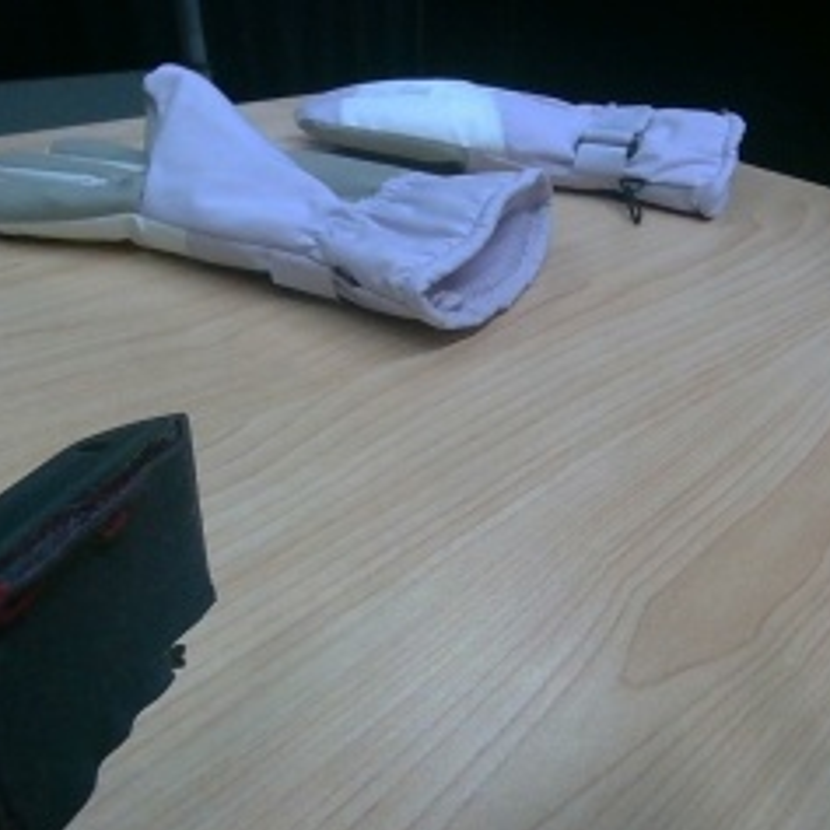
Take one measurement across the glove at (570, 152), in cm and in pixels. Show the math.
Physical size ≈ 23.5 cm
Edge pixels: (298, 120), (729, 171)
Size in the image = √((729 − 298)² + (171 − 120)²) = 434 px
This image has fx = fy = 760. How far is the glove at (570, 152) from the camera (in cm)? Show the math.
Distance = focal length × physical size ÷ size in the image = 760 × 23.5 ÷ 434 = 41.2 cm
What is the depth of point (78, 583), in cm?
6.5
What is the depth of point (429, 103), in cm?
41.2
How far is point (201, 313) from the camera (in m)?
0.274
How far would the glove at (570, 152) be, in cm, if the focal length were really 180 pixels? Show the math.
Distance = focal length × physical size ÷ size in the image = 180 × 23.5 ÷ 434 = 9.7 cm
